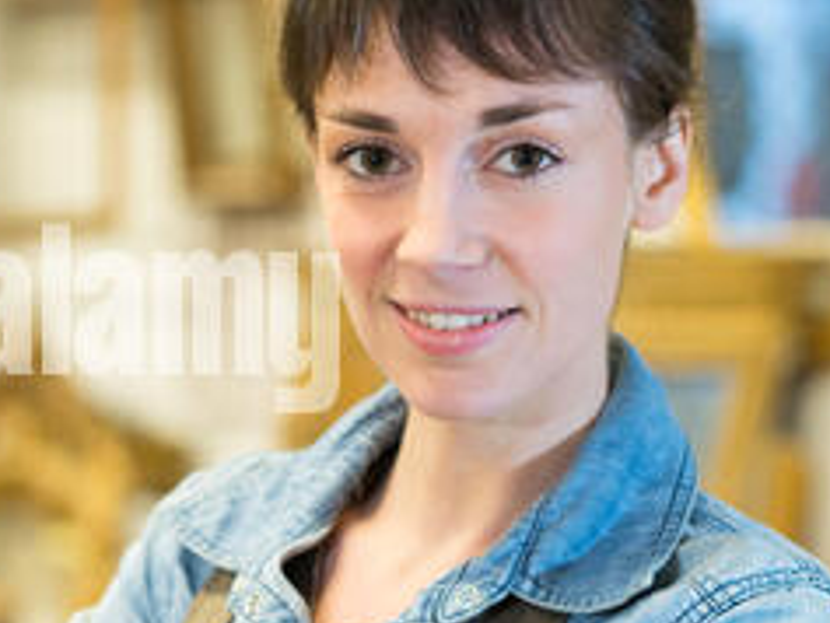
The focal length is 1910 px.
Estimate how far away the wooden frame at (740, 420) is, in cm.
247.7
